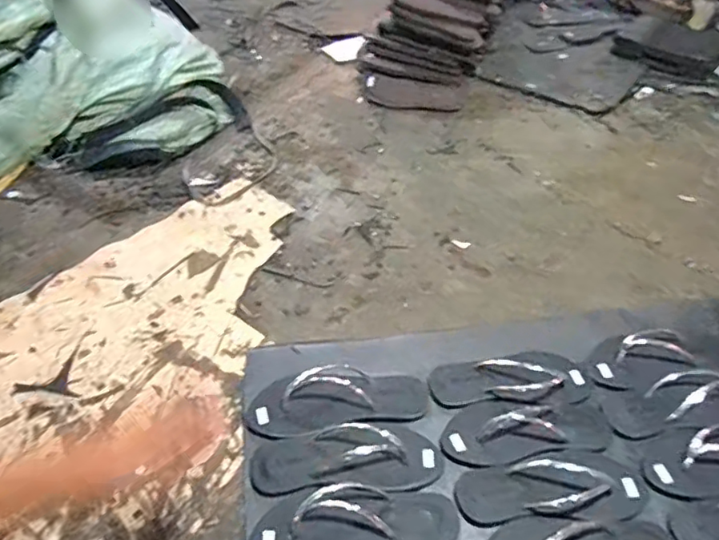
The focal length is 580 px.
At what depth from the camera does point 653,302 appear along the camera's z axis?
99.5cm

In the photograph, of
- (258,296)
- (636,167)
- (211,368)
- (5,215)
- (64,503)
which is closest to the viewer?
(64,503)

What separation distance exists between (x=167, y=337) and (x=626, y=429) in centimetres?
68.8

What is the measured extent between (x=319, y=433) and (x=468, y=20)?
45.08 inches

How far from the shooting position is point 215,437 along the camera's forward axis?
0.78 m

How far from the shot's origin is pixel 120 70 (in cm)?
131.5

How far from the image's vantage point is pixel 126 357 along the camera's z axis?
0.88m

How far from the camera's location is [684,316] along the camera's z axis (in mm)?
966

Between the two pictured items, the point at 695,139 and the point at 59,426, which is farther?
the point at 695,139

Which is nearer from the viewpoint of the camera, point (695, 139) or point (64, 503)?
point (64, 503)

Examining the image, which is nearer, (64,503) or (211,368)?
(64,503)

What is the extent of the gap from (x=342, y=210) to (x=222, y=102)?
0.47 metres

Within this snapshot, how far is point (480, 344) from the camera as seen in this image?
911 mm

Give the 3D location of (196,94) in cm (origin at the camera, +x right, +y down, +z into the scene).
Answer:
(-38.6, -41.6, 137.0)

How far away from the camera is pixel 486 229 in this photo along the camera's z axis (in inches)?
44.47

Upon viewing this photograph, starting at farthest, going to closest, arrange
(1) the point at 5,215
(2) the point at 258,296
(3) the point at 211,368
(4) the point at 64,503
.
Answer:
(1) the point at 5,215 > (2) the point at 258,296 > (3) the point at 211,368 > (4) the point at 64,503

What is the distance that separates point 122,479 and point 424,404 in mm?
410

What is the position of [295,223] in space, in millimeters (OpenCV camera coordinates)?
(-125, -91, 1126)

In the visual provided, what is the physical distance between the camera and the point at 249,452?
0.77 metres

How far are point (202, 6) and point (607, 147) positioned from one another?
1560 mm

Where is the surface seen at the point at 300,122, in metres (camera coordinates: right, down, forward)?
(-0.144, -0.359, 1.412)

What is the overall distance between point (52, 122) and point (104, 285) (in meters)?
0.46

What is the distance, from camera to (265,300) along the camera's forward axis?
3.185 ft
